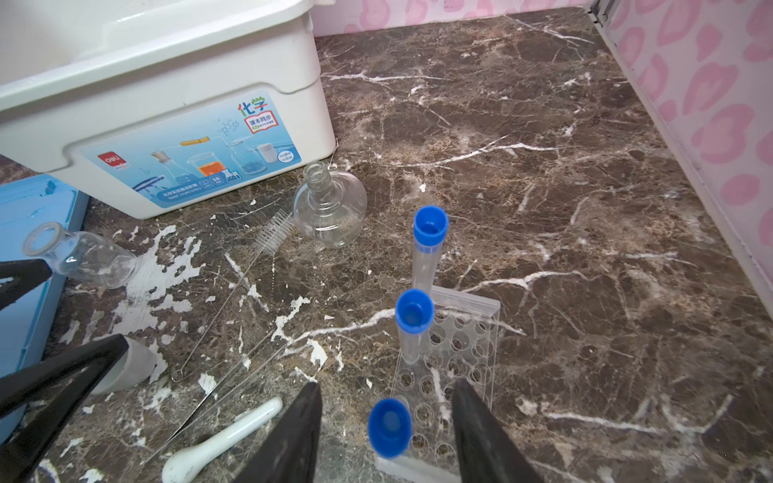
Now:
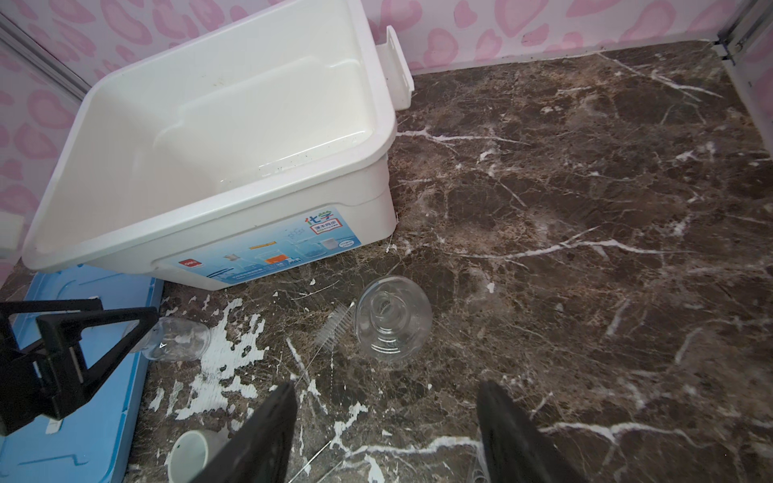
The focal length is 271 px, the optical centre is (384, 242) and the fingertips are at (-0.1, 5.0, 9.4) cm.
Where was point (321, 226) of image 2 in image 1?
[255, 120]
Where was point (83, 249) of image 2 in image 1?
out of view
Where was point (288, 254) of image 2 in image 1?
[224, 162]
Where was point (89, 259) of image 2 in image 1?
out of view
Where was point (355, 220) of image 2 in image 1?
[291, 119]
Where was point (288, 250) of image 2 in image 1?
[224, 156]
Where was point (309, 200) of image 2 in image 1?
[239, 72]
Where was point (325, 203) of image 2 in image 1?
[256, 82]
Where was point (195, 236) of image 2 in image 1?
[114, 109]
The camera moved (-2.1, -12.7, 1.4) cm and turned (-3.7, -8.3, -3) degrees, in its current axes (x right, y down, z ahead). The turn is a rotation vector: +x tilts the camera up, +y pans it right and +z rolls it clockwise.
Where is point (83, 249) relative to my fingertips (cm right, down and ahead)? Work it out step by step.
Same point in image 1: out of view, so can't triangulate
Depth by eye ≈ 20.8 cm
Right of the camera = (x - centre x) * depth / focal length = (83 - 384) * 20.8 / 271 = -23.1 cm
Down from the camera = (y - centre y) * depth / focal length = (249 - 242) * 20.8 / 271 = 0.5 cm
Offset = (right, down, depth) - fingertips = (-23.1, 0.5, 20.8) - (-0.1, 5.0, 9.4) = (-23.0, -4.5, 11.4) cm
Between the fingers? no
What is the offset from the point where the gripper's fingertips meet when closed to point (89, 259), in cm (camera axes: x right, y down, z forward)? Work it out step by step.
Same point in image 1: out of view, so can't triangulate
Depth by eye ≈ 21.1 cm
Right of the camera = (x - centre x) * depth / focal length = (89 - 384) * 21.1 / 271 = -23.0 cm
Down from the camera = (y - centre y) * depth / focal length = (259 - 242) * 21.1 / 271 = 1.3 cm
Offset = (right, down, depth) - fingertips = (-23.0, 1.3, 21.1) - (-0.1, 5.0, 9.4) = (-22.9, -3.7, 11.7) cm
Between the fingers? no
